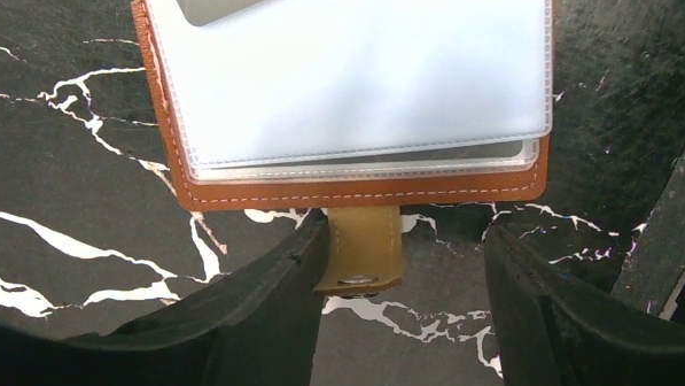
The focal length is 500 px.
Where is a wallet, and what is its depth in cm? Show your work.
Location: (343, 16)
Edges: (142, 53), (551, 53)
Span in pixels = 551 − 142 = 409 px
True span ≈ 10.1 cm
Distance from the camera = focal length × true span / span in pixels = 500 × 10.1 / 409 = 12.3 cm
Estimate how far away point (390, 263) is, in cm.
14.2
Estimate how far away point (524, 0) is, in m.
0.12
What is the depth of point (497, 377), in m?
0.17
